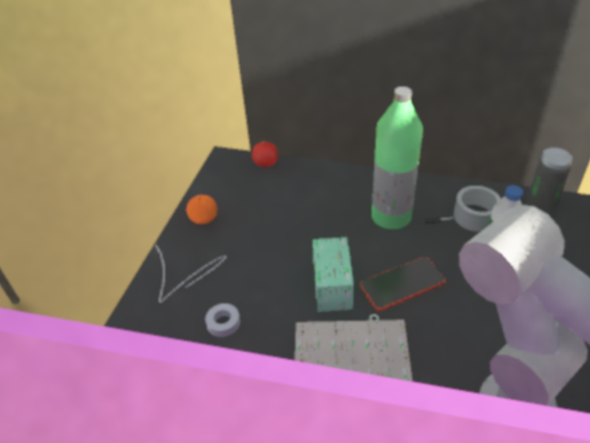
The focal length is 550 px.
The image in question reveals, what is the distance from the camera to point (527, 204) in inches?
47.28

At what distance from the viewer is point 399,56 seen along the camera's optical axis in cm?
139.6

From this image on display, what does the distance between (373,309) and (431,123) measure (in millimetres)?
683

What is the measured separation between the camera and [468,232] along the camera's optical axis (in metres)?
1.16

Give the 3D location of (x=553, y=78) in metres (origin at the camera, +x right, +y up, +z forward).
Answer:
(0.639, 0.355, 1.323)

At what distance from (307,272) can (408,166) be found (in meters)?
0.29

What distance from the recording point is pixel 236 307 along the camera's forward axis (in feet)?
3.46

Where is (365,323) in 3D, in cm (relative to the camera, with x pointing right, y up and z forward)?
(12.6, -18.1, 98.0)

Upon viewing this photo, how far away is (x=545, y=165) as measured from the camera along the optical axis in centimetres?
111.5

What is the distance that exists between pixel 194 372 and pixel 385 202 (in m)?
0.77

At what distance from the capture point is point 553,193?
113.9cm

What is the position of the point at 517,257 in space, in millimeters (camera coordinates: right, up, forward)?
(266, -44, 645)

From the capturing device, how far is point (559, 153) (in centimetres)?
111.7

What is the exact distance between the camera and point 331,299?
1.01 meters

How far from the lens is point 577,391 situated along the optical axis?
0.89 metres

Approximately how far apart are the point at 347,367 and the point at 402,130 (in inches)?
17.18

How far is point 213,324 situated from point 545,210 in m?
0.74
